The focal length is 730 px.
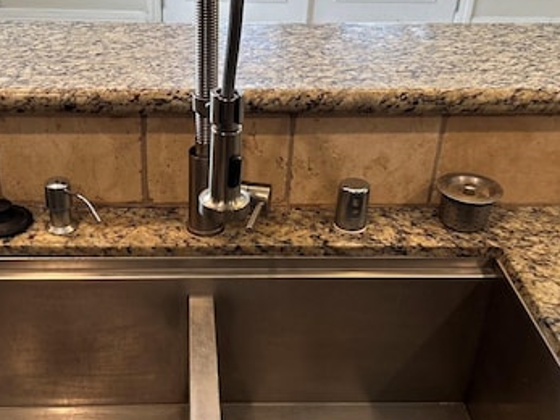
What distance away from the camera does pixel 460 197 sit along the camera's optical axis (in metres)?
0.96

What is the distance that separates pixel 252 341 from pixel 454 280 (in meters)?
0.27

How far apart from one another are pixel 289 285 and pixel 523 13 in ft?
12.8

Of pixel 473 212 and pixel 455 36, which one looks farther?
pixel 455 36

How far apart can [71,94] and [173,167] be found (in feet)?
0.53

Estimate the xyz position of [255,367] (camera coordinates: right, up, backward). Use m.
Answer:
(-0.03, -0.22, -1.00)

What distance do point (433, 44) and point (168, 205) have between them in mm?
461

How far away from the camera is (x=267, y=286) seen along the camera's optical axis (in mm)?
942

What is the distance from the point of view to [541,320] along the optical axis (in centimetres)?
84

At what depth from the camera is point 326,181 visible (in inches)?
39.1

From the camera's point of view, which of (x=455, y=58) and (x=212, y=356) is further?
(x=455, y=58)

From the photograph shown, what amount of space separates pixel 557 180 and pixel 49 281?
69 centimetres

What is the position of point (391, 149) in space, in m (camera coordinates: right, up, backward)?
(0.14, 0.08, -0.98)

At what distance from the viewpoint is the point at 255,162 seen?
96cm

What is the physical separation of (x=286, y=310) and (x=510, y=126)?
378 mm

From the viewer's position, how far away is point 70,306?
914 millimetres

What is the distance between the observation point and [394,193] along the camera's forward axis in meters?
1.02

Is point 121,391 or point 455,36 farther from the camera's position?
point 455,36

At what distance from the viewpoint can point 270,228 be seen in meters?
0.96

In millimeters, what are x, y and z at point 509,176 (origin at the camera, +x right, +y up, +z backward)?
(306, 44, -1026)

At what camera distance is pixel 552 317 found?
84 cm
